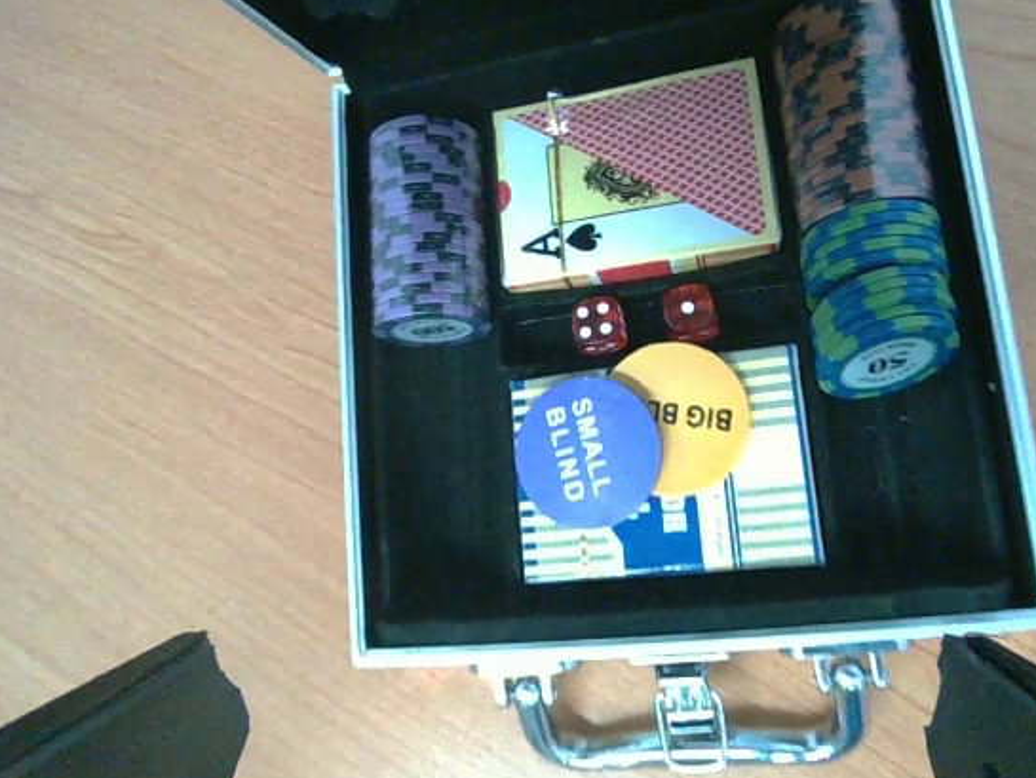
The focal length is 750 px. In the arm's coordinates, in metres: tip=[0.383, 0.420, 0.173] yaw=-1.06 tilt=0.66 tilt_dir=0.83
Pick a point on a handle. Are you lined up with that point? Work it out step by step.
Handle: at (692, 739)
Going straight down, the gripper lands at: (687, 601)
Error right in the image ≈ 0.000 m
Error up in the image ≈ -0.041 m
Image right, in the arm's axes = (cos(yaw), sin(yaw)) = (cos(-1.06), sin(-1.06)) = (0.489, -0.872)
Image up, in the arm's axes = (-sin(yaw), cos(yaw)) = (0.872, 0.489)
Move = error right × image right + error up × image up = 0.000 × (0.489, -0.872) + (-0.041) × (0.872, 0.489) = (-0.036, -0.020) m
Target = tip + move = (0.383, 0.420) + (-0.036, -0.020) = (0.347, 0.400) m
Length of the move = √((-0.036)² + (-0.020)²) = 0.041 m
Lined up (within 0.02 m)? 0.041 ≥ 0.02, so no
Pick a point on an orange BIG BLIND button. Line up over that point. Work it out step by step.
Orange BIG BLIND button: at (692, 390)
Going straight down, the gripper lands at: (687, 601)
Error right in the image ≈ 0.003 m
Error up in the image ≈ 0.063 m
Image right, in the arm's axes = (cos(yaw), sin(yaw)) = (cos(-1.06), sin(-1.06)) = (0.489, -0.872)
Image up, in the arm's axes = (-sin(yaw), cos(yaw)) = (0.872, 0.489)
Move = error right × image right + error up × image up = 0.003 × (0.489, -0.872) + 0.063 × (0.872, 0.489) = (0.056, 0.028) m
Target = tip + move = (0.383, 0.420) + (0.056, 0.028) = (0.439, 0.448) m
Length of the move = √(0.056² + 0.028²) = 0.063 m
Already lined up (within 0.02 m)? 0.063 ≥ 0.02, so no
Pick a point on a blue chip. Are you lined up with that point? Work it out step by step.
Blue chip: at (586, 447)
Going straight down, the gripper lands at: (687, 601)
Error right in the image ≈ -0.029 m
Error up in the image ≈ 0.046 m
Image right, in the arm's axes = (cos(yaw), sin(yaw)) = (cos(-1.06), sin(-1.06)) = (0.489, -0.872)
Image up, in the arm's axes = (-sin(yaw), cos(yaw)) = (0.872, 0.489)
Move = error right × image right + error up × image up = -0.029 × (0.489, -0.872) + 0.046 × (0.872, 0.489) = (0.026, 0.048) m
Target = tip + move = (0.383, 0.420) + (0.026, 0.048) = (0.409, 0.468) m
Length of the move = √(0.026² + 0.048²) = 0.055 m
Lined up (within 0.02 m)? 0.055 ≥ 0.02, so no
